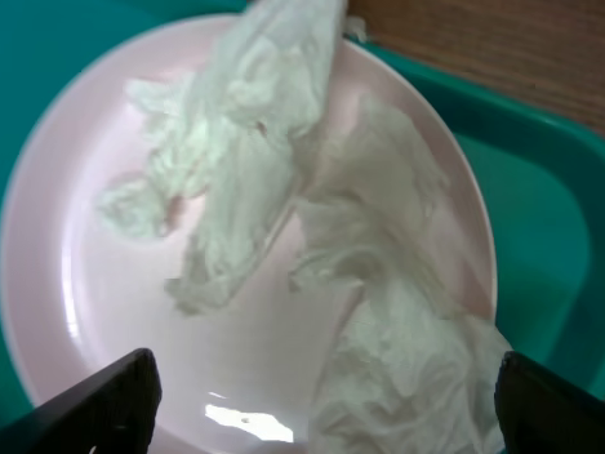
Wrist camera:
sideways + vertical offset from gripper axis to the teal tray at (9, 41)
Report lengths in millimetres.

146 left, then 67 up

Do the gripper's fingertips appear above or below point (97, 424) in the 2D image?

above

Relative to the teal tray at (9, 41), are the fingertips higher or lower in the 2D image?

lower

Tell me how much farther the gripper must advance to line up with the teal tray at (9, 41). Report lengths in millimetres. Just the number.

135

